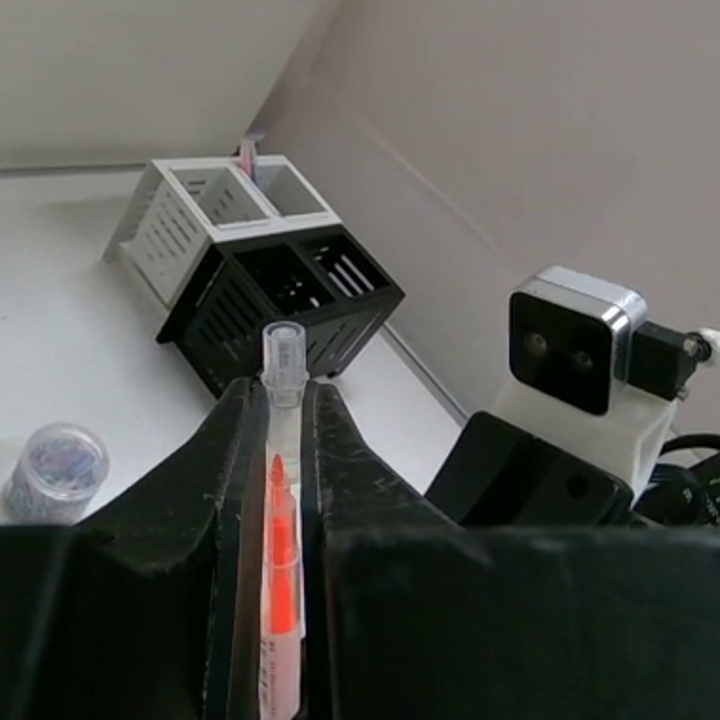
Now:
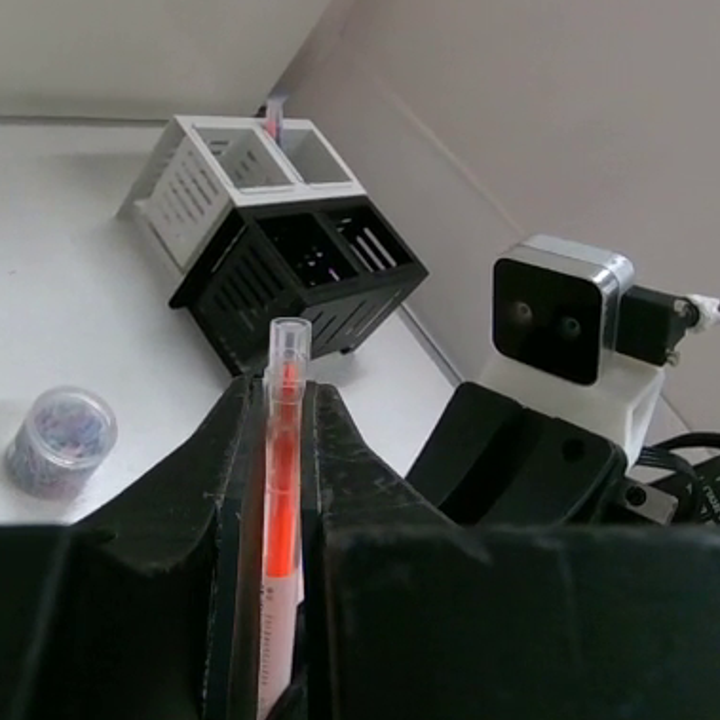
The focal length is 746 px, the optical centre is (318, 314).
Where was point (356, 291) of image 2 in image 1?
[336, 315]
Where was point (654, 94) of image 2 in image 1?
[609, 111]
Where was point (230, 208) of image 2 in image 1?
[209, 244]
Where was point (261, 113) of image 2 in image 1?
[237, 152]
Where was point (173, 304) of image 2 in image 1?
[160, 339]
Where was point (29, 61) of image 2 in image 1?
[11, 117]
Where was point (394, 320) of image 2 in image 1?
[376, 340]
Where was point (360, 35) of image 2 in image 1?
[329, 72]
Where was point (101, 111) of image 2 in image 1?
[83, 159]
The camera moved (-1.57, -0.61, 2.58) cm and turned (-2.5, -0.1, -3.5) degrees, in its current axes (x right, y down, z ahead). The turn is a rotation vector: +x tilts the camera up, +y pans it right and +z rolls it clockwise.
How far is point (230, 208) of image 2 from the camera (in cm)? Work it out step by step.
Match in image 1: (209, 244)
Lens distortion: small
With the camera's turn undone = (209, 244) rotated by (2.5, 0.1, 3.5) degrees = (215, 205)
Shift in x = 215 - 230 = -15 px
Pixels from centre = 215 - 318 = -103 px
Depth = (focal length · move right - pixels from centre · move ahead) / shift = (746 · (-1.57) - (-103) · 2.58) / (-15) = (-1171.22 - (-265.74)) / (-15) = -905.48 / (-15) = 60.4 cm
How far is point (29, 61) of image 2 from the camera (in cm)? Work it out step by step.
Match in image 1: (11, 117)
Lens distortion: small
With the camera's turn undone = (11, 117) rotated by (2.5, 0.1, 3.5) degrees = (22, 63)
Shift in x = 22 - 29 = -7 px, too small to triangulate
Depth by eye ≈ 70.3 cm
